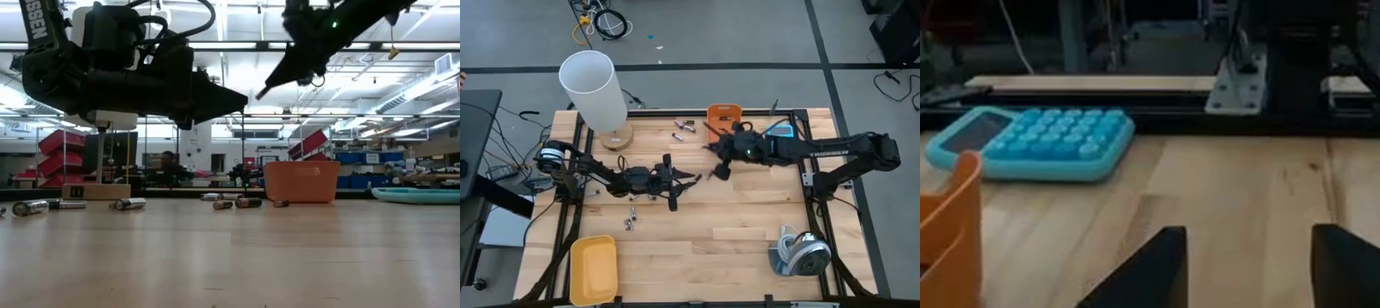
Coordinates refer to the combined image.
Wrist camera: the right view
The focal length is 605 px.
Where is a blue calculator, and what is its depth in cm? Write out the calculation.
Location: (1034, 142)
Edge pixels: (930, 142), (1127, 146)
Span in pixels = √((1127 - 930)² + (146 - 142)²) = 197 px
True span ≈ 16.1 cm
Distance from the camera = focal length · true span / span in pixels = 605 · 16.1 / 197 = 49.4 cm
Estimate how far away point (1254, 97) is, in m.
0.569
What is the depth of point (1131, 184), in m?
0.464
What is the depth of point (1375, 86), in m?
0.551
